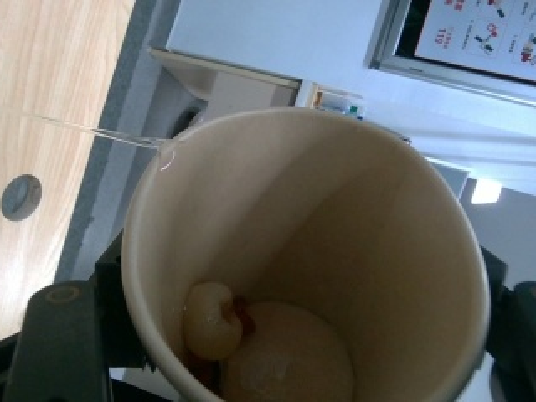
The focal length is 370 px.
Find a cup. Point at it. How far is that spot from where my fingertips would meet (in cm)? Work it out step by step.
Where the fingertips would meet: at (277, 222), depth ≈ 11.2 cm
Cup: at (292, 206), depth ≈ 12.6 cm
Ahead = object depth − fingertip depth = 12.6 − 11.2 = 1.4 cm
Right of the fingertips ≈ 0.6 cm
Down from the fingertips ≈ -0.4 cm
Straight-line distance = √(ahead² + right² + down²) = √(1.4² + 0.6² + (-0.4)²) = 1.6 cm
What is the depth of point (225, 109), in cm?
150.0
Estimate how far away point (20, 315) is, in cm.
41.6
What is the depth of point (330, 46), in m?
1.406
